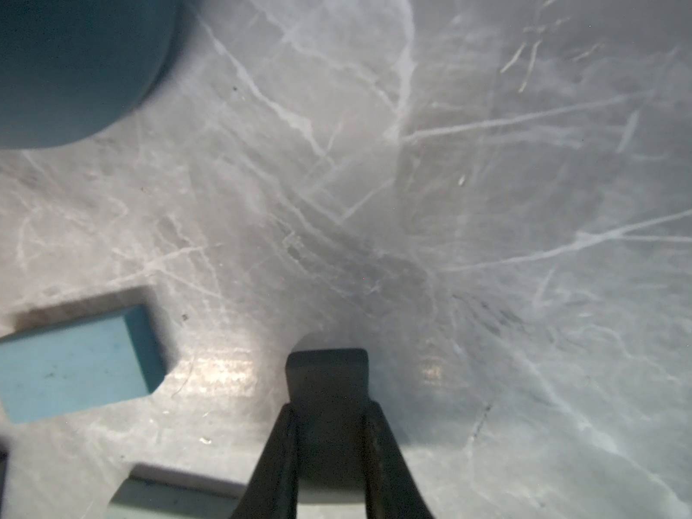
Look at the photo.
(1) How long would a straight line from the dark grey eraser at column 328, row 373 to the light blue eraser at column 69, row 368 be? (in metres) Reply in plain English.
Solution: Measured in 3D, the distance from the dark grey eraser at column 328, row 373 to the light blue eraser at column 69, row 368 is 0.075 m.
(2) Estimate depth: the surface at column 312, row 77. (in metres) Reply in plain English.
Solution: The scene depth at the surface at column 312, row 77 is 0.080 m.
(3) Distance, the surface at column 181, row 459 to the surface at column 598, row 157? (in metres) Reply in plain English.
Solution: The surface at column 598, row 157 lies at a distance from the surface at column 181, row 459 of about 0.162 m.
(4) The light blue eraser at column 69, row 368 — depth? (in metres) Reply in plain English.
Solution: The light blue eraser at column 69, row 368 is at a depth of 0.082 m.
(5) Kindly provide the distance between the surface at column 120, row 379 and the surface at column 571, row 207. (in metres) Reply in plain English.
Solution: From the surface at column 120, row 379 to the surface at column 571, row 207 it is 0.143 m.
(6) Determine whether the dark grey eraser at column 328, row 373 is positioned at a distance of less than 0.044 m from the camera. (yes/no)
Solution: No
(7) What depth does the camera see the surface at column 181, row 459 at? (in metres) Reply in plain English.
Solution: The surface at column 181, row 459 sits 0.100 m from the camera.
(8) Depth of the surface at column 120, row 379 from the viewer? (in metres) Reply in plain English.
Solution: The depth of the surface at column 120, row 379 is 0.083 m.
